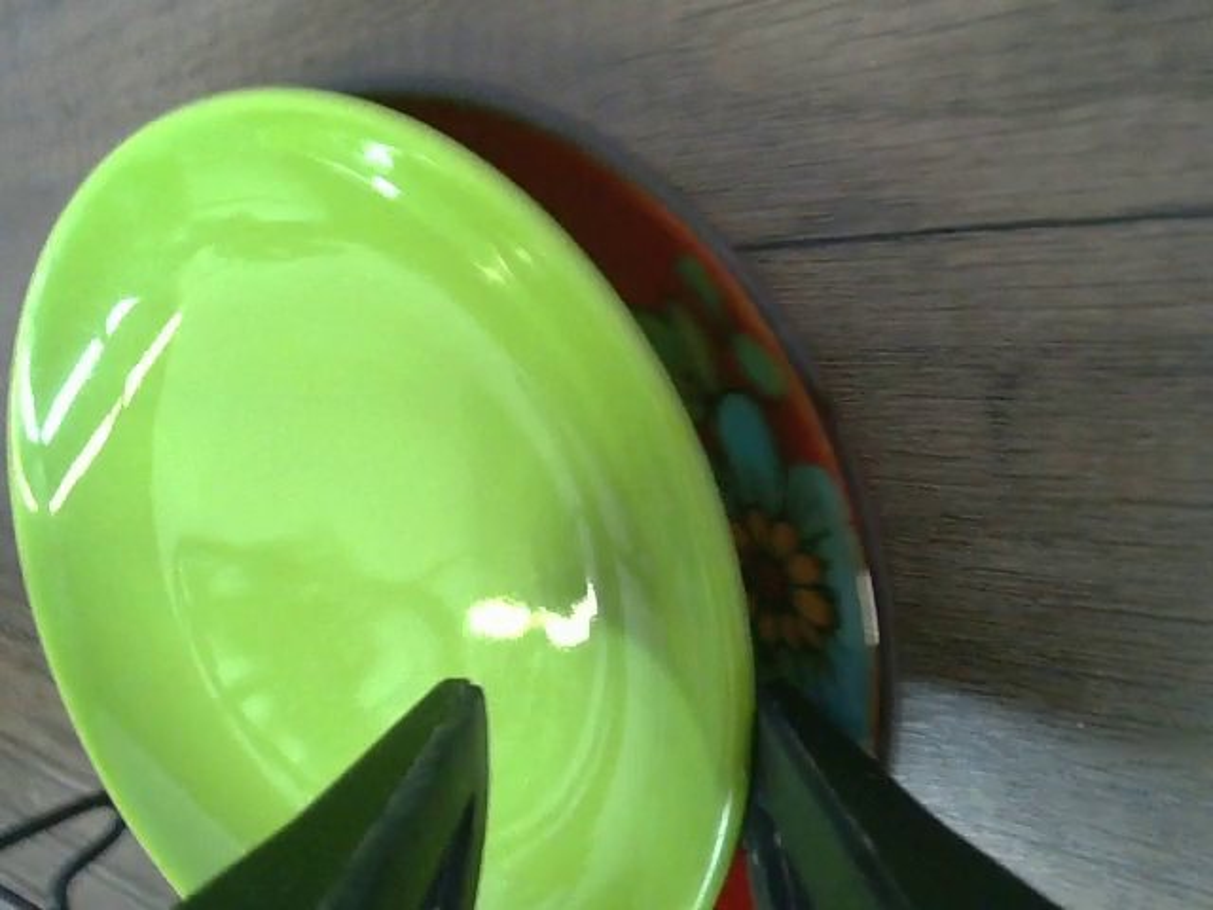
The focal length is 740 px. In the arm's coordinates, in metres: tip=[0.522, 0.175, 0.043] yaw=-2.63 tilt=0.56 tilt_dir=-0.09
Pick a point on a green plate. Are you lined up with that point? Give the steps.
Green plate: pixel (351, 446)
Going straight down, the gripper lands at: (639, 698)
Error right in the image ≈ -0.056 m
Error up in the image ≈ 0.031 m
Image right, in the arm's axes = (cos(yaw), sin(yaw)) = (cos(-2.63), sin(-2.63)) = (-0.872, -0.490)
Image up, in the arm's axes = (-sin(yaw), cos(yaw)) = (0.490, -0.872)
Move = error right · image right + error up · image up = -0.056 · (-0.872, -0.490) + 0.031 · (0.490, -0.872) = (0.064, 0.000) m
New position = tip + move = (0.522, 0.175) + (0.064, 0.000) = (0.586, 0.175) m
Distance to move = √(0.064² + 0.000²) = 0.064 m
Lined up (within 0.02 m)? 0.064 ≥ 0.02, so no
